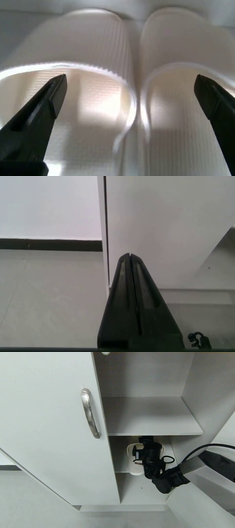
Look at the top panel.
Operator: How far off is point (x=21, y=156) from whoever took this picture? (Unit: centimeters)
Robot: It's roughly 6.8 centimeters from the lens.
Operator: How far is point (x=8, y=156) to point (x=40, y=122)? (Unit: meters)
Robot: About 0.023 meters.
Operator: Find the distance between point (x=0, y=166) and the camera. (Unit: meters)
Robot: 0.060 meters.
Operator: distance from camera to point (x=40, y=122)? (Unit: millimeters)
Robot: 86 millimeters, roughly.
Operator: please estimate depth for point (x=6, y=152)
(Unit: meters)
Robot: 0.065 meters, roughly.
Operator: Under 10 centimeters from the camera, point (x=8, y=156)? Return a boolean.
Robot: true
